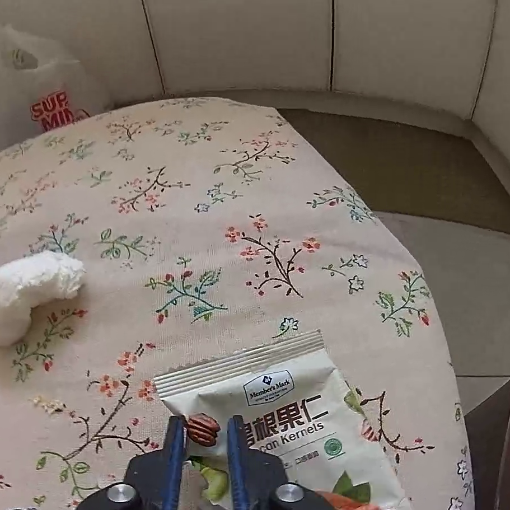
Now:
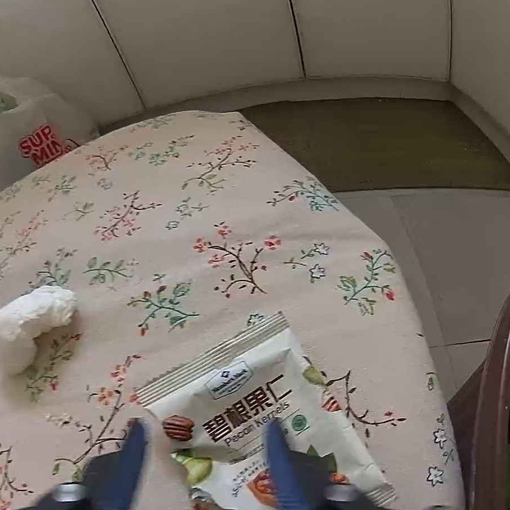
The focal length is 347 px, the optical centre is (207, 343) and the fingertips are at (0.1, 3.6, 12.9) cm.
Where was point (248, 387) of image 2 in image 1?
[284, 400]
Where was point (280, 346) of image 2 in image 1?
[322, 362]
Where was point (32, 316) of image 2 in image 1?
[33, 282]
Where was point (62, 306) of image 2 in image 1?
[70, 276]
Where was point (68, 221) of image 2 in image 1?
[81, 187]
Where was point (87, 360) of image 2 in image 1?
[90, 341]
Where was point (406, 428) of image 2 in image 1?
[433, 457]
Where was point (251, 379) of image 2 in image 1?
[290, 393]
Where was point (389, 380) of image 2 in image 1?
[422, 407]
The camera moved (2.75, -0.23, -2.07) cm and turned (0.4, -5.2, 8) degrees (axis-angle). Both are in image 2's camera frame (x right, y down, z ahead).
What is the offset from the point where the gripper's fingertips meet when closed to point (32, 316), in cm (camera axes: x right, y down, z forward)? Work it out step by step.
Match in image 1: (33, 282)
Lens distortion: significant, but it mostly cancels in the depth
Without the rotation = (33, 282) rotated by (-0.4, 5.2, -8) degrees = (65, 309)
Parallax in x = 65 - 32 = 33 px
Pixels from centre = 65 - 207 = -142 px
Depth = (focal length * move right - pixels from centre * move ahead) / parallax = (347 * 2.75 - (-142) * (-2.07)) / 33 = (954.25 - 293.94) / 33 = 660.31 / 33 = 20.0 cm
Right of the camera: about -11.2 cm
Down from the camera: about -1.7 cm
From the fingertips = (right, down, depth) - fingertips = (-11.2, -1.7, 20.0) - (0.1, 3.6, 12.9) = (-11.3, -5.3, 7.1) cm
Would the fingertips close on that exact spot? no
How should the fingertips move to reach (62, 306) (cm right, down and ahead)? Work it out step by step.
Match in image 1: (70, 276)
Lens distortion: significant, but it mostly cancels in the depth
Without the rotation = (70, 276) rotated by (-0.4, 5.2, -8) degrees = (98, 297)
Parallax in x = 98 - 62 = 36 px
Pixels from centre = 98 - 207 = -109 px
Depth = (focal length * move right - pixels from centre * move ahead) / parallax = (347 * 2.75 - (-109) * (-2.07)) / 36 = (954.25 - 225.63) / 36 = 728.62 / 36 = 20.2 cm
Right of the camera: about -9.0 cm
Down from the camera: about -2.3 cm
From the fingertips = (right, down, depth) - fingertips = (-9.0, -2.3, 20.2) - (0.1, 3.6, 12.9) = (-9.1, -5.9, 7.3) cm
Would the fingertips close on that exact spot? no
